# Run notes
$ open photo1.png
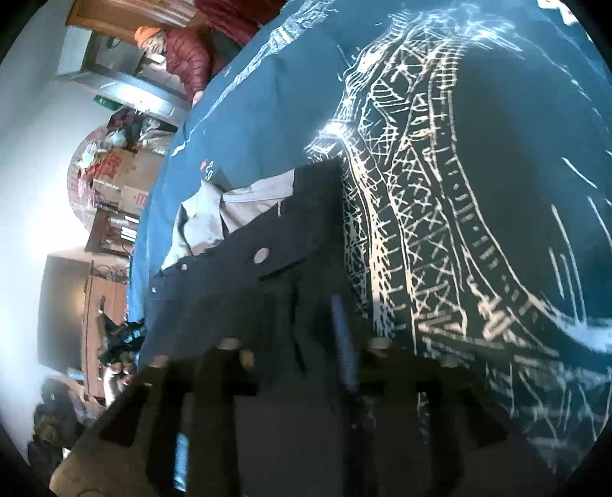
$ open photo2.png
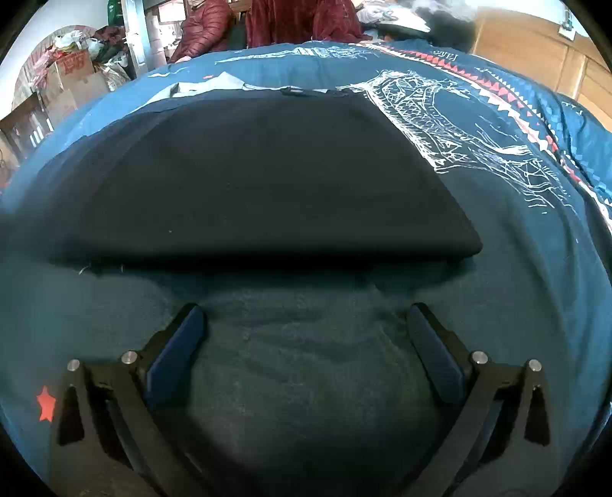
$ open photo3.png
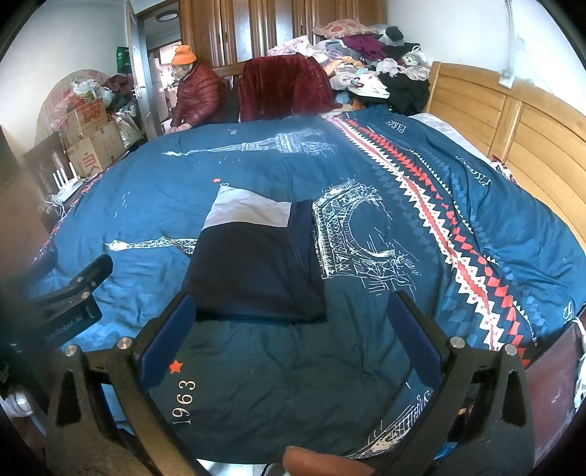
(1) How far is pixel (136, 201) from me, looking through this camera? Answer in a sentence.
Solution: Relative to the camera, pixel (136, 201) sits at a depth of 63.0 centimeters.
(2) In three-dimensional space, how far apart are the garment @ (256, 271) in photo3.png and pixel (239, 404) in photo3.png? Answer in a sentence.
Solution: The actual distance between the garment @ (256, 271) in photo3.png and pixel (239, 404) in photo3.png is close to 23.1 centimeters.
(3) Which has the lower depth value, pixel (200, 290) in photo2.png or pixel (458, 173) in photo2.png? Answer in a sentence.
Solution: When pixel (200, 290) in photo2.png and pixel (458, 173) in photo2.png are compared by distance to the camera, the closer is pixel (200, 290) in photo2.png.
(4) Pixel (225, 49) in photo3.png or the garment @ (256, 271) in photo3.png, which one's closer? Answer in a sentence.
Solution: Weighing the garment @ (256, 271) in photo3.png against pixel (225, 49) in photo3.png for camera distance, the nearer is the garment @ (256, 271) in photo3.png.
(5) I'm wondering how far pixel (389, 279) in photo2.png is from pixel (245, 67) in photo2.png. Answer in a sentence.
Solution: The vector from pixel (245, 67) in photo2.png to pixel (389, 279) in photo2.png has a length of 52.2 centimeters.
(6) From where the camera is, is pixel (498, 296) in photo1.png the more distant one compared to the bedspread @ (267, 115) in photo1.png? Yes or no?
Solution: no
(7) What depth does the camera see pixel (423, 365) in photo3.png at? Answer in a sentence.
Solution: In camera coordinates, pixel (423, 365) in photo3.png has a depth of 6.7 centimeters.
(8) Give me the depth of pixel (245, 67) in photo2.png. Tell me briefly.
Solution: Pixel (245, 67) in photo2.png is at a depth of 39.4 centimeters.
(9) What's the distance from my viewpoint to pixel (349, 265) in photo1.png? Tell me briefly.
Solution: The depth of pixel (349, 265) in photo1.png is 15.5 centimeters.
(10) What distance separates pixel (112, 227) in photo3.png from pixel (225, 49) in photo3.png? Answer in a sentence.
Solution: A straight line from pixel (112, 227) in photo3.png to pixel (225, 49) in photo3.png would be 194.0 centimeters long.
